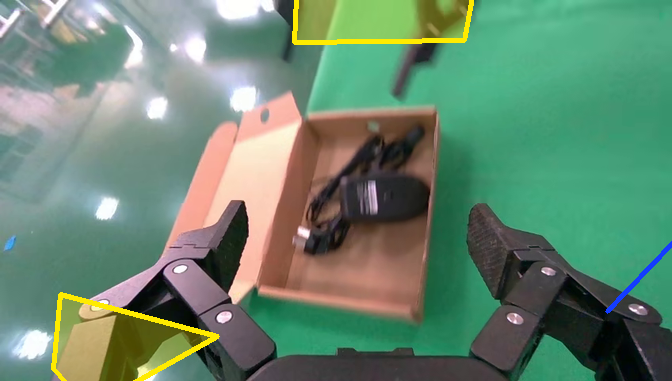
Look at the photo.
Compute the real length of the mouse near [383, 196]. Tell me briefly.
Best guess, 9.7 centimetres.
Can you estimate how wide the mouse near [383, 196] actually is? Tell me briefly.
Close to 5.4 centimetres.
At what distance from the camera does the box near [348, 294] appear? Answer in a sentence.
That's 38.6 centimetres.
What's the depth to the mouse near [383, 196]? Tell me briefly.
Roughly 37.2 centimetres from the viewpoint.
